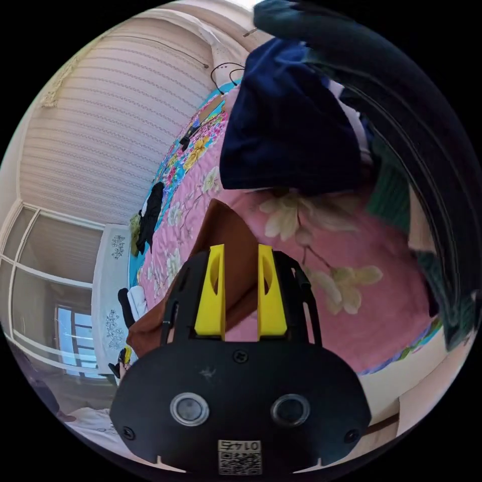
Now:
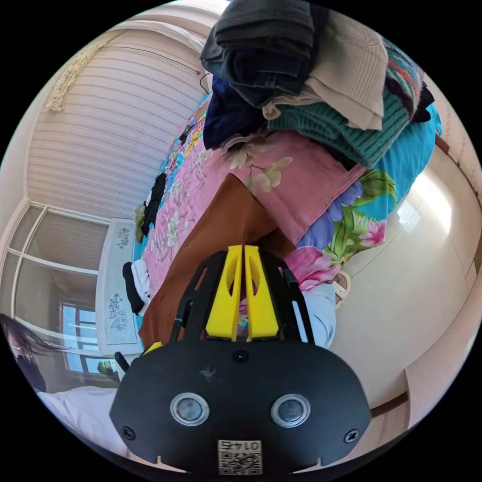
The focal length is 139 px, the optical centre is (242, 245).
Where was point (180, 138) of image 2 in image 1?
[181, 141]
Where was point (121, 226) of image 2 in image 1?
[116, 232]
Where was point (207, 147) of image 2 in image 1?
[228, 184]
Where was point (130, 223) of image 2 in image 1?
[125, 229]
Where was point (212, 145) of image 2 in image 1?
[238, 186]
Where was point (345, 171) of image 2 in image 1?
[427, 313]
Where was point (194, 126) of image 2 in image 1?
[198, 129]
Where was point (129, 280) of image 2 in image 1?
[126, 307]
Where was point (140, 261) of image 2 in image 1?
[137, 288]
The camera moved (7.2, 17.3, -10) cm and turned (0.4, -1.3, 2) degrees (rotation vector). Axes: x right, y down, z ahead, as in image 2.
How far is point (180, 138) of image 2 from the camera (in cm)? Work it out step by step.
In image 1: (181, 141)
Lens distortion: too large to triangulate
Depth by eye ≈ 82.3 cm
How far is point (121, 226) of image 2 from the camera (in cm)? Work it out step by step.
In image 1: (116, 232)
Lens distortion: too large to triangulate
Depth by eye ≈ 151.3 cm
